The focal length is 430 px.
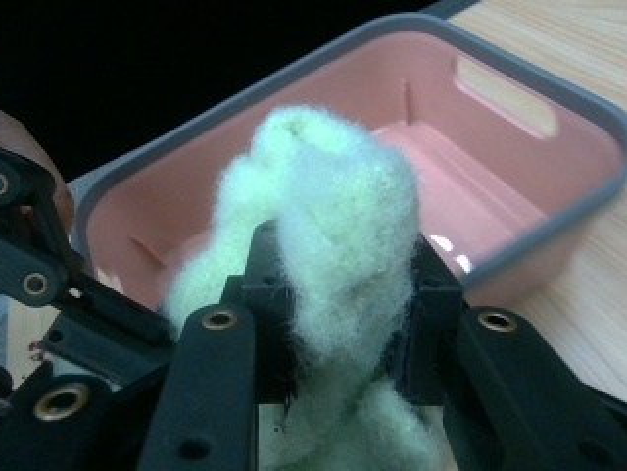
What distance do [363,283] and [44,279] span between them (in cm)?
7.0

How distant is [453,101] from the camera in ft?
0.985

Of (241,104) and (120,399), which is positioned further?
(241,104)

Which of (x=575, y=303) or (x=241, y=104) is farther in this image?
(x=241, y=104)

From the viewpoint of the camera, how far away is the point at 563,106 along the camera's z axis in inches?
8.68

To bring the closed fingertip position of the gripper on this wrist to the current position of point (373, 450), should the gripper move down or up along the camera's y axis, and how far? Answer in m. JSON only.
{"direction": "down", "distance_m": 0.031}

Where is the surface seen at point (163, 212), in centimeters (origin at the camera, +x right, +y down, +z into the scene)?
(-11.1, -1.7, 30.9)

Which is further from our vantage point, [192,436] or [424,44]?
[424,44]

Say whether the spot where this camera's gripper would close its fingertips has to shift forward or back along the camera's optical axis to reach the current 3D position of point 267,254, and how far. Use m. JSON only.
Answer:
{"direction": "back", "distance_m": 0.030}

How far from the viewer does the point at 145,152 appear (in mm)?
278

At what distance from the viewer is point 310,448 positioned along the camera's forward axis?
3.27 inches

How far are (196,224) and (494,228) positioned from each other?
8.40 inches

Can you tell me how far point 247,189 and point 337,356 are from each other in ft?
0.125

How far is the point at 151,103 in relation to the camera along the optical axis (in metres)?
0.450

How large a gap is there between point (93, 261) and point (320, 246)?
223 millimetres

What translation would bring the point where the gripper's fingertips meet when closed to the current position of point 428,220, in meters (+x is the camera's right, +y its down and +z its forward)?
(0.075, -0.019, 0.181)

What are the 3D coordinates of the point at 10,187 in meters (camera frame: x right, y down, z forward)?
(-0.063, -0.010, 0.084)

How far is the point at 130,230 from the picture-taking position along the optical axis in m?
0.296

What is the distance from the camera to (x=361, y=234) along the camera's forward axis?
0.238 feet

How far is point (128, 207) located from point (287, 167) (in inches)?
9.49

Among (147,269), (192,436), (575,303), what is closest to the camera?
(192,436)

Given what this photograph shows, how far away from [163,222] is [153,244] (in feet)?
0.060

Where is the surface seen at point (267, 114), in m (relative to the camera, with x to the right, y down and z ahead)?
(-0.033, -0.085, 0.300)

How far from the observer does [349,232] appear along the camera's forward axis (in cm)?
7.2

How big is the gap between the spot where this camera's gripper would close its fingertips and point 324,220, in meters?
0.041

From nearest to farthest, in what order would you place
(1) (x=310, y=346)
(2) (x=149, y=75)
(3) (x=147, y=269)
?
(1) (x=310, y=346), (3) (x=147, y=269), (2) (x=149, y=75)

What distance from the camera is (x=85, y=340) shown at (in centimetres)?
8.6
